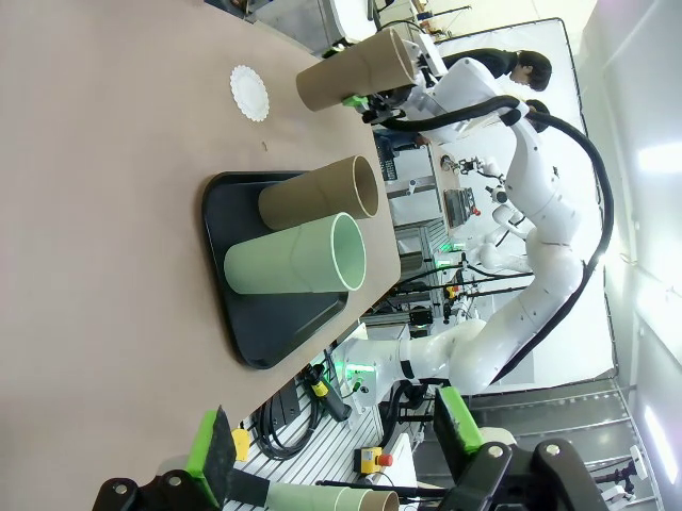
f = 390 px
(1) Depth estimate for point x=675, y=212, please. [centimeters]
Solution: Approx. 208.4 centimeters.
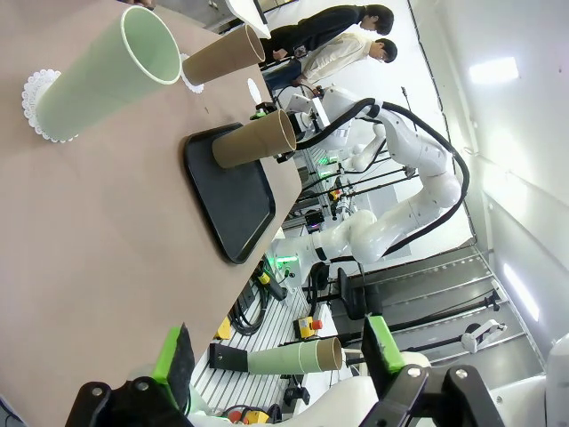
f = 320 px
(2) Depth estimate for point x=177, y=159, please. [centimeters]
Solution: Approx. 52.3 centimeters.
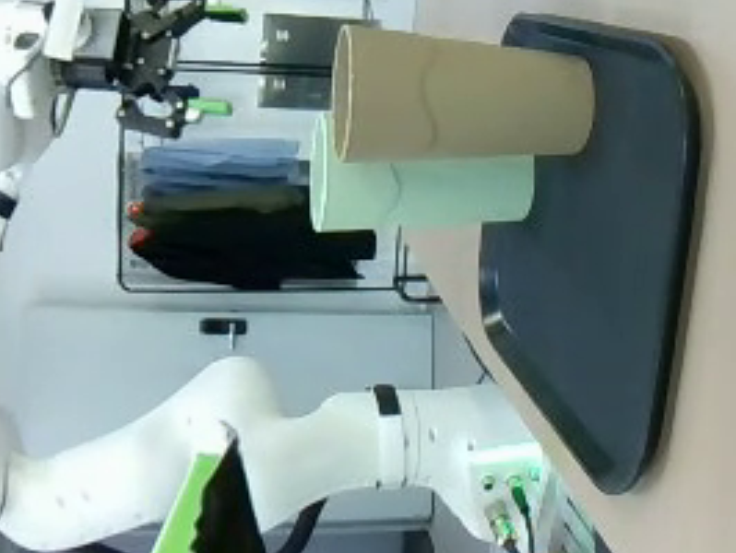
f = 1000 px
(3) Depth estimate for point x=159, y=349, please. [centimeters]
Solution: Approx. 462.2 centimeters.
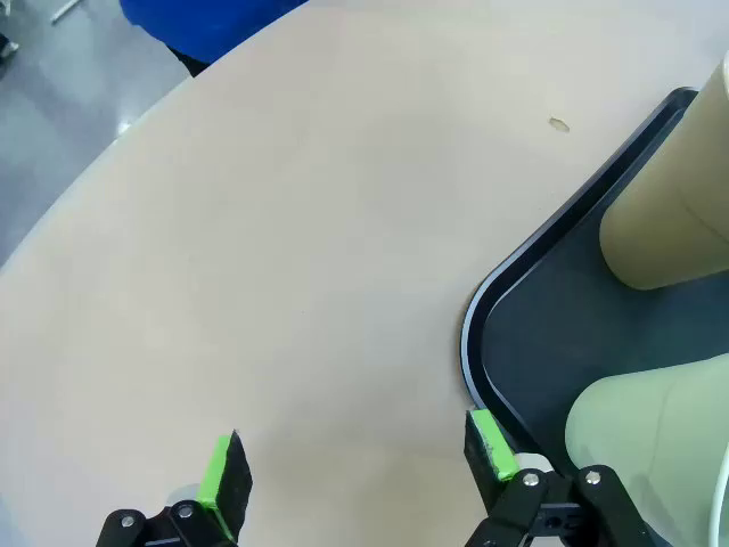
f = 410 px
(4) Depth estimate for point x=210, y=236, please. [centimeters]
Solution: Approx. 26.4 centimeters.
